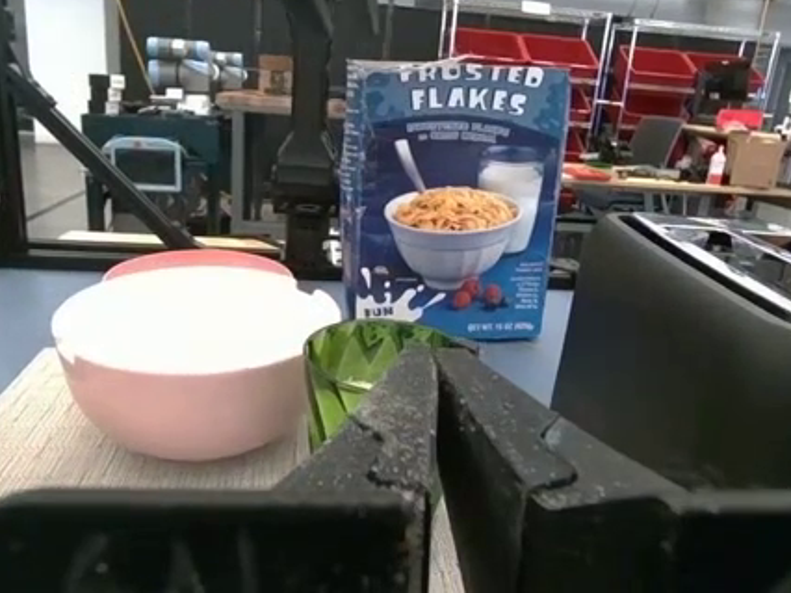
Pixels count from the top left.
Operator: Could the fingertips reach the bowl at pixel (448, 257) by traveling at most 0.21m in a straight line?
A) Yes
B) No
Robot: B
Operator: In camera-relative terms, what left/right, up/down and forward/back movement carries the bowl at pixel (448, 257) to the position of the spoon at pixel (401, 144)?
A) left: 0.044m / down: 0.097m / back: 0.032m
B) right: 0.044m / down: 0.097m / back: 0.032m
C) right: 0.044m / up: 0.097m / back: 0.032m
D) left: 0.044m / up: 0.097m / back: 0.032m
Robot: D
